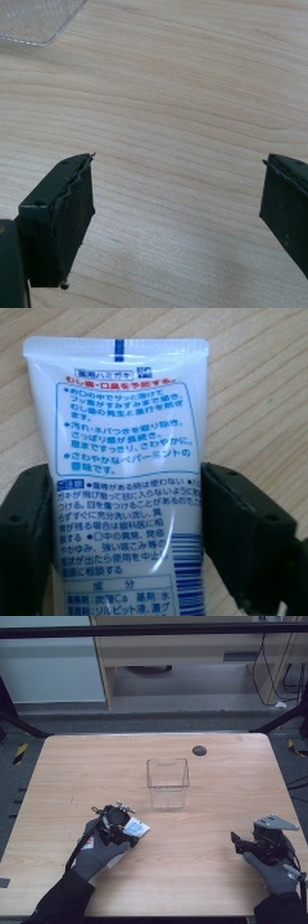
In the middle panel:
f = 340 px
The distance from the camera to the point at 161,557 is 0.080m.
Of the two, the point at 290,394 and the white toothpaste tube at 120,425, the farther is the point at 290,394.
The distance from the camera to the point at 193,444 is 0.092m.
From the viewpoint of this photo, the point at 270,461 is 0.128m away.
